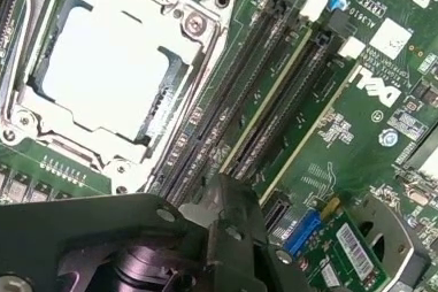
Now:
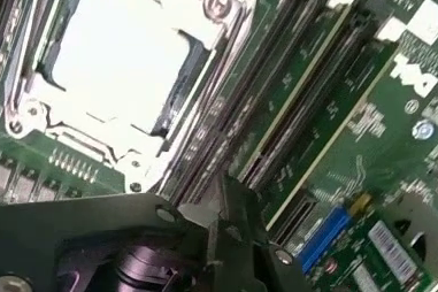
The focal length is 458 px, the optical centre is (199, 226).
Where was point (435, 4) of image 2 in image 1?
[394, 23]
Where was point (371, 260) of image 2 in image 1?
[337, 259]
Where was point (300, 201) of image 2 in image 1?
[275, 204]
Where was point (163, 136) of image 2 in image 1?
[146, 144]
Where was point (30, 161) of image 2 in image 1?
[23, 167]
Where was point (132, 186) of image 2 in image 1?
[118, 190]
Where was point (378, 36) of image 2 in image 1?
[340, 53]
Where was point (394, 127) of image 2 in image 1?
[362, 135]
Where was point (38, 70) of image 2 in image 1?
[29, 83]
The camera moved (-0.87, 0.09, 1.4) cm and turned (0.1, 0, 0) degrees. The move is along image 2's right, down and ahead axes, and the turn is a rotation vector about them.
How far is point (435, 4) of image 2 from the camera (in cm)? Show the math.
In image 1: (394, 23)
Lens distortion: small
Corrected for the turn = (394, 23) rotated by (-0.1, 0, 0) degrees = (394, 24)
Shift in x = 394 − 435 = -41 px
Pixels from centre = 394 − 199 = 195 px
Depth = (focal length × move right − pixels from centre × move ahead) ÷ shift = (458 × (-0.87) − 195 × 1.4) ÷ (-41) = (-398.46 − 273) ÷ (-41) = -671.46 ÷ (-41) = 16.4 cm
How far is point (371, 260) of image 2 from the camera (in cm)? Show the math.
In image 1: (337, 259)
Lens distortion: small
Corrected for the turn = (337, 259) rotated by (-0.1, 0, 0) degrees = (337, 260)
Shift in x = 337 − 371 = -34 px
Pixels from centre = 337 − 199 = 138 px
Depth = (focal length × move right − pixels from centre × move ahead) ÷ shift = (458 × (-0.87) − 138 × 1.4) ÷ (-34) = (-398.46 − 193.2) ÷ (-34) = -591.66 ÷ (-34) = 17.4 cm
